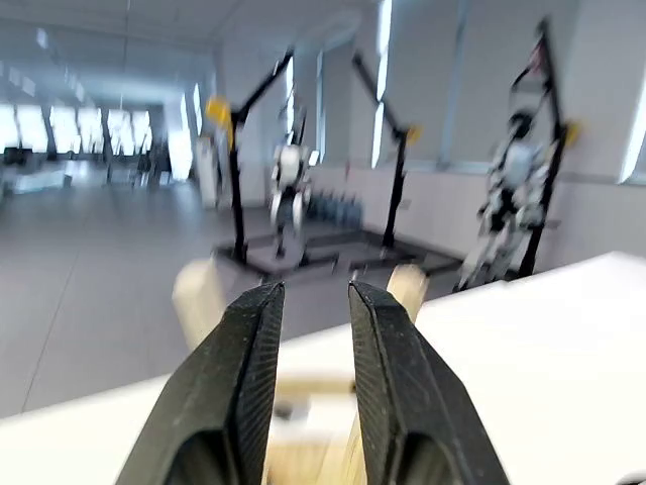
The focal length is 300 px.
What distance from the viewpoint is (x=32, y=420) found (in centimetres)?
37.8

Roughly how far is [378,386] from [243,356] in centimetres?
2.8

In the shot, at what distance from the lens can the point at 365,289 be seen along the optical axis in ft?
0.28

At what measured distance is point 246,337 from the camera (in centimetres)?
6.7

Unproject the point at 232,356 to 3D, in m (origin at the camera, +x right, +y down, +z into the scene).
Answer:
(-0.018, 0.019, 0.063)

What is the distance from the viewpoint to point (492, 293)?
77.1cm

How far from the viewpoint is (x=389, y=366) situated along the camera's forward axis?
0.06m

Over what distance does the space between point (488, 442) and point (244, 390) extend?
4.3 centimetres

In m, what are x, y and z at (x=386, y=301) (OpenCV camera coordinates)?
(0.016, 0.010, 0.079)

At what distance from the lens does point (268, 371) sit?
7.4 centimetres

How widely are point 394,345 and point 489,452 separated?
0.077 feet

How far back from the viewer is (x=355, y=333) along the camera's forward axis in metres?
0.09

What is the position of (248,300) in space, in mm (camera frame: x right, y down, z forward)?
(-19, 9, 80)

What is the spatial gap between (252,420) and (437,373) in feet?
0.12

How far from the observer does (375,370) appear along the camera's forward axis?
0.06 m

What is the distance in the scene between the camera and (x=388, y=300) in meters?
0.08
